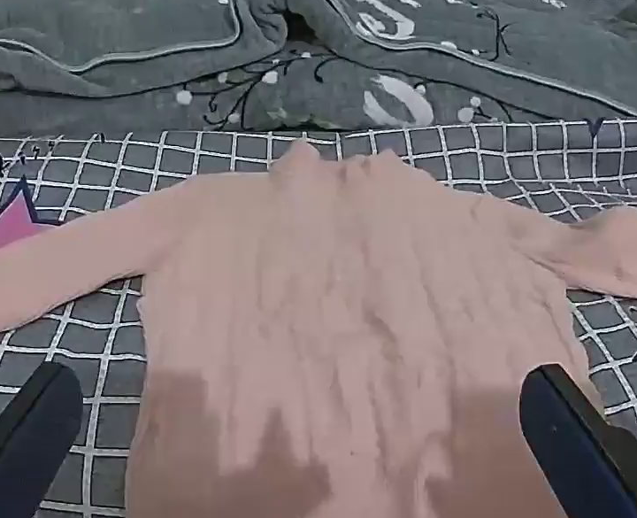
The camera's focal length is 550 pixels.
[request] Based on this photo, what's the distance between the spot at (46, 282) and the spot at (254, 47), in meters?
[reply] 0.396 meters
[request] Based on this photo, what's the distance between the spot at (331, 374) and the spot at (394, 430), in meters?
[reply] 0.060 meters
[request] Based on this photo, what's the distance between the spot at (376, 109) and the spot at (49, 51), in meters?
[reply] 0.430 meters
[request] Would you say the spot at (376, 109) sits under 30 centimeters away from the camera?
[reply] no
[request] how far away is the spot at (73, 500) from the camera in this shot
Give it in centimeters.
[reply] 29.5 centimeters
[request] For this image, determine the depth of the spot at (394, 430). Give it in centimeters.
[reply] 33.4 centimeters
